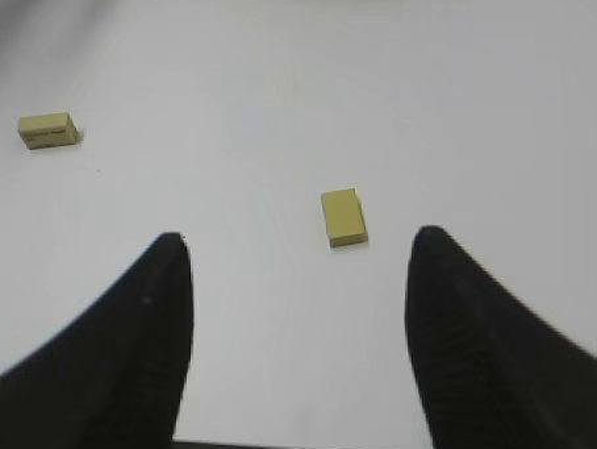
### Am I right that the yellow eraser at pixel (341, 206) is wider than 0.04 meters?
no

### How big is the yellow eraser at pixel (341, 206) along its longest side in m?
0.031 meters

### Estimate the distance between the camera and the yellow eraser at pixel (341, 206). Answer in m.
0.376 meters

